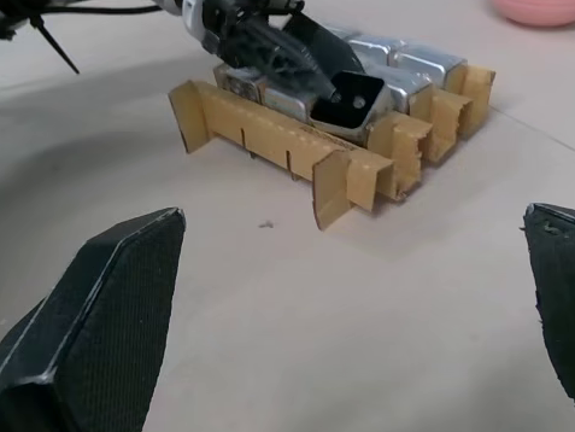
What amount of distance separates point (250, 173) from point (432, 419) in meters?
0.199

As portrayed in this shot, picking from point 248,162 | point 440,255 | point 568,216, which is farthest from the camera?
point 248,162

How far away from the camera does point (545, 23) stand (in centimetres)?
42.6

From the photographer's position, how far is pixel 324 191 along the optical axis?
10.63 inches

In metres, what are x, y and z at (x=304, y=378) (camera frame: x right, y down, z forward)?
(0.008, 0.072, 0.216)

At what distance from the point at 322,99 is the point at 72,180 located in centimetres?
19.1

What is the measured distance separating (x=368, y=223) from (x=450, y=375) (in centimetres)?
10.5

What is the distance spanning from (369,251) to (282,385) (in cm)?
8.9

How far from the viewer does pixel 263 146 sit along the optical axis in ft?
1.043

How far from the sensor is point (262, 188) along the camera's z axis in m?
0.318

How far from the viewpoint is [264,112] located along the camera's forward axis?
0.312 m

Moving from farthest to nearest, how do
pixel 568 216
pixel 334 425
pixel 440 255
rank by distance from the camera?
pixel 440 255, pixel 334 425, pixel 568 216

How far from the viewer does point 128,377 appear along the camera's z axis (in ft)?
0.241

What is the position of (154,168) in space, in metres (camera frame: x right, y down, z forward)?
(-0.096, -0.035, 0.349)

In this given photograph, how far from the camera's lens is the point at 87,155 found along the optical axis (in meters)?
0.370

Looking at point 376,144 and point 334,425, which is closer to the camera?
point 334,425

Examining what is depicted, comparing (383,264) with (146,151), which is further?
(146,151)

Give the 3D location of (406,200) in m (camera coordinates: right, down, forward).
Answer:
(0.074, -0.010, 0.294)

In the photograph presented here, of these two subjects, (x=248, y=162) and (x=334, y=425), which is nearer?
(x=334, y=425)

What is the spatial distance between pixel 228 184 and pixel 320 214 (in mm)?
80

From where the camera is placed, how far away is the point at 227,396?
0.707 feet

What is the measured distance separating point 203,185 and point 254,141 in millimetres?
46

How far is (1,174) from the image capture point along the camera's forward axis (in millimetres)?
365
